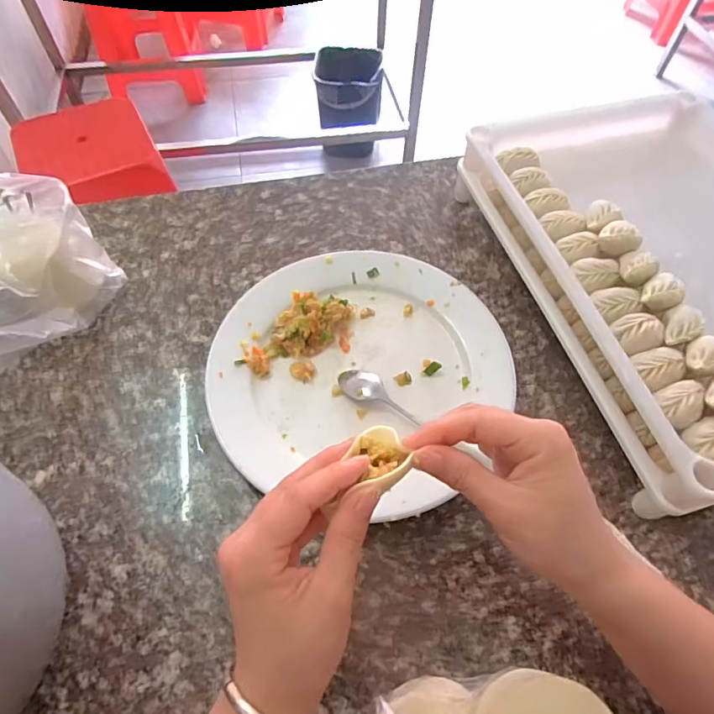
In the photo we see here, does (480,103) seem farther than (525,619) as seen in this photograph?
Yes

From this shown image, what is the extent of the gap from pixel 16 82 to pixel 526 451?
1.855 meters

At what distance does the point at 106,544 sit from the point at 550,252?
406 millimetres

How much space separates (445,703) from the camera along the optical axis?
288 millimetres

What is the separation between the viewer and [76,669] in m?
0.314

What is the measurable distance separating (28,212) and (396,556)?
1.350ft

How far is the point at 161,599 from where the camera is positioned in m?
0.336

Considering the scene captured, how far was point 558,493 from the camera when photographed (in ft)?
0.799

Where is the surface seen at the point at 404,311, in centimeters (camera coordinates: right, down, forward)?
(4.4, -4.2, 44.8)

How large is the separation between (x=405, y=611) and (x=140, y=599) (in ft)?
0.597

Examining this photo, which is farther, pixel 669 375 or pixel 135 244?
pixel 135 244

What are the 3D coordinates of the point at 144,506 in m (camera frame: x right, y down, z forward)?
(-0.161, 0.113, 0.369)

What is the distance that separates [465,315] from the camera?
438mm

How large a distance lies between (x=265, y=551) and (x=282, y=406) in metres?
0.179

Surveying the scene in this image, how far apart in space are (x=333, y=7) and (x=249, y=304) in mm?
2421

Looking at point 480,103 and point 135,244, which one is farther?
point 480,103

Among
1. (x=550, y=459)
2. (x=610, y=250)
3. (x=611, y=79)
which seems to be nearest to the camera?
(x=550, y=459)

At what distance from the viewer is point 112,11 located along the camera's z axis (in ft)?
5.903

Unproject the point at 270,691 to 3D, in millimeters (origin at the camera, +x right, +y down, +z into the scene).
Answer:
(-40, 155, 225)

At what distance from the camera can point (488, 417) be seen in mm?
260

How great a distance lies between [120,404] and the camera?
411 millimetres

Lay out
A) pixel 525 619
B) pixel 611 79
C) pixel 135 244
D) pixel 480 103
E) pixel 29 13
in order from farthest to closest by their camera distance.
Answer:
1. pixel 480 103
2. pixel 611 79
3. pixel 29 13
4. pixel 135 244
5. pixel 525 619

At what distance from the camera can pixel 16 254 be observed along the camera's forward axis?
1.233ft
